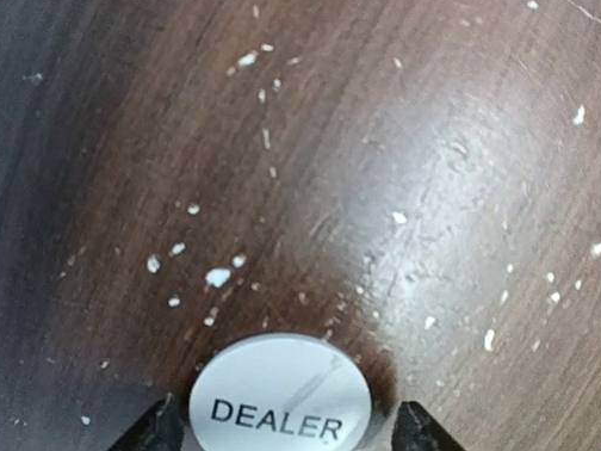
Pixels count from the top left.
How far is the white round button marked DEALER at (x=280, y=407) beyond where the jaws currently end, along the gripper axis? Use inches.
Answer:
around 0.2 inches
